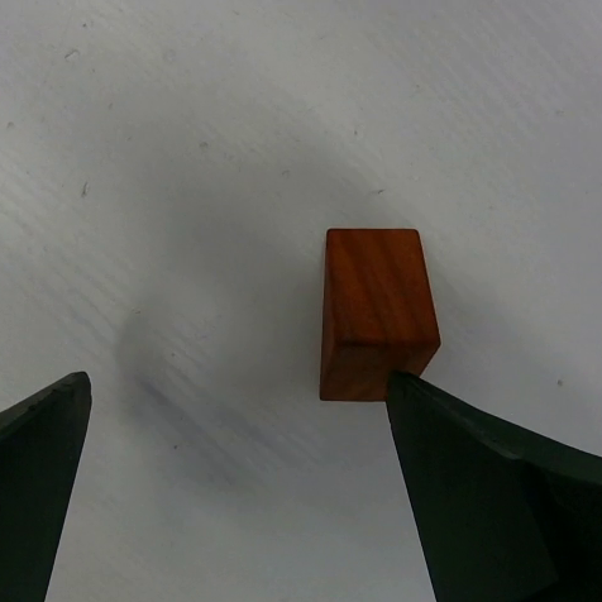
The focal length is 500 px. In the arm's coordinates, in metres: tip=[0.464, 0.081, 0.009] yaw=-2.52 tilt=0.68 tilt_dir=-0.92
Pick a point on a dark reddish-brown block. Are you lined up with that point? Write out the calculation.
Dark reddish-brown block: pixel (376, 310)
Going straight down, the gripper lands at: (244, 351)
Error right in the image ≈ 0.038 m
Error up in the image ≈ 0.020 m
Image right, in the arm's axes = (cos(yaw), sin(yaw)) = (cos(-2.52), sin(-2.52)) = (-0.813, -0.582)
Image up, in the arm's axes = (-sin(yaw), cos(yaw)) = (0.582, -0.813)
Move = error right × image right + error up × image up = 0.038 × (-0.813, -0.582) + 0.020 × (0.582, -0.813) = (-0.019, -0.038) m
New position = tip + move = (0.464, 0.081) + (-0.019, -0.038) = (0.445, 0.043) m
Distance to move = √((-0.019)² + (-0.038)²) = 0.042 m
Lined up (within 0.02 m)? 0.042 ≥ 0.02, so no
